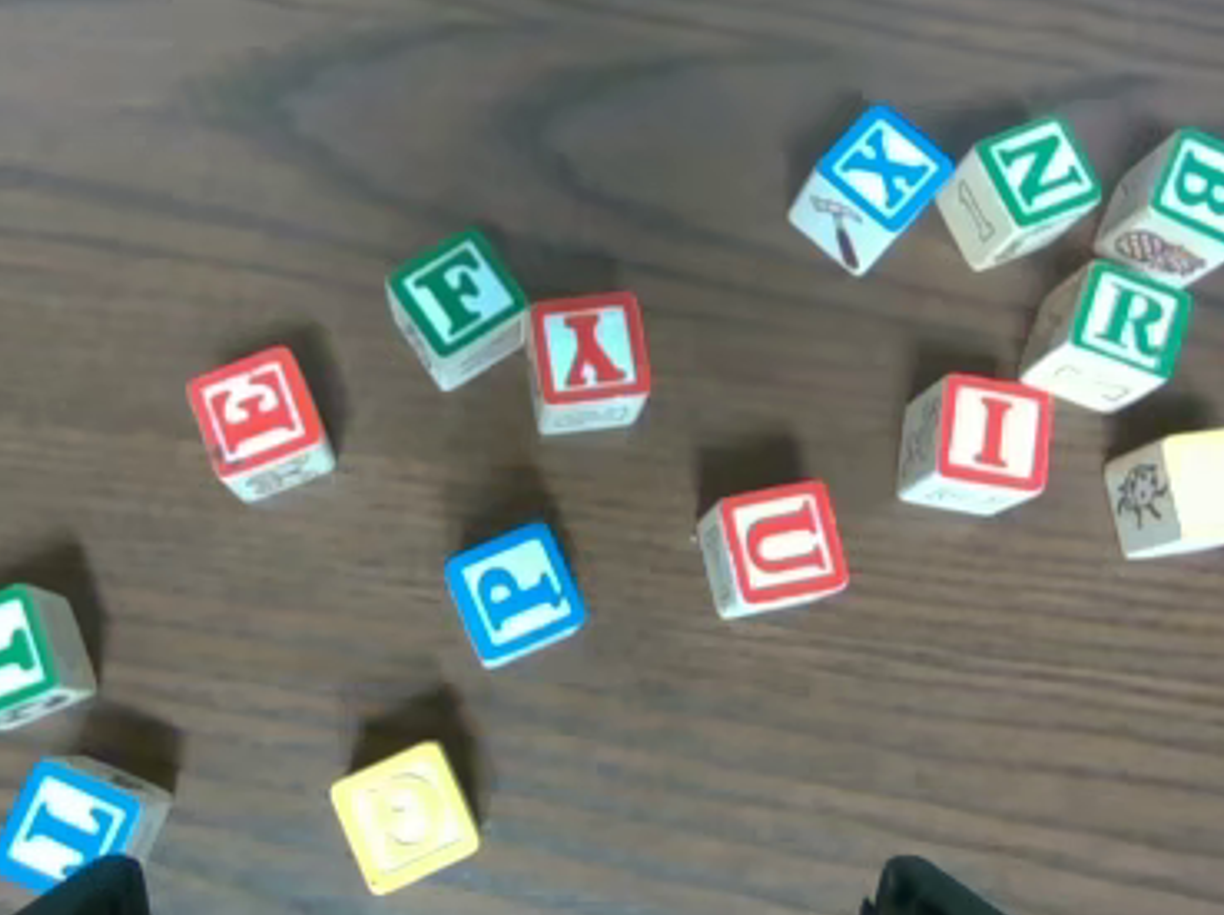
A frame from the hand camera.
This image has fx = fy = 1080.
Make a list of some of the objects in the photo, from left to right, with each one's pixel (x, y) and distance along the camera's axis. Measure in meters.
red letter cube: [260, 426]; 0.291 m
yellow letter cube: [406, 817]; 0.274 m
green letter cube: [459, 306]; 0.298 m
blue letter cube: [515, 595]; 0.284 m
red letter cube: [588, 363]; 0.296 m
red letter cube: [777, 548]; 0.287 m
blue letter cube: [867, 190]; 0.307 m
red letter cube: [970, 445]; 0.293 m
green letter cube: [1013, 193]; 0.307 m
green letter cube: [1106, 336]; 0.299 m

